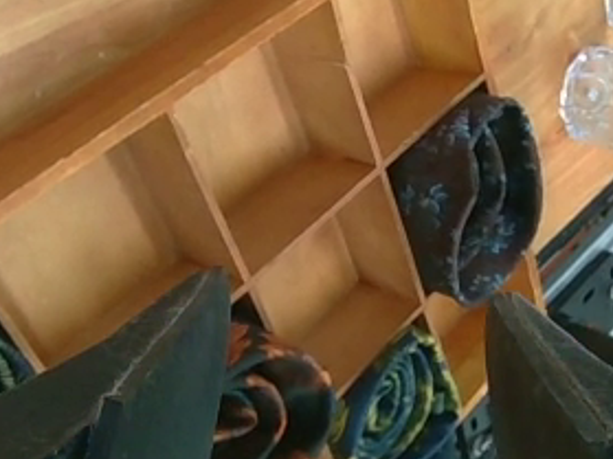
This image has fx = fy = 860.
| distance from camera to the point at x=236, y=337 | 0.329 m |
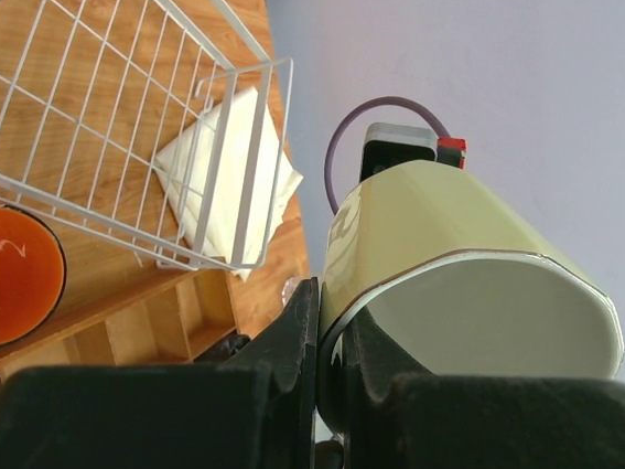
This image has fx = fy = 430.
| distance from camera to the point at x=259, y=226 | 0.650 m |
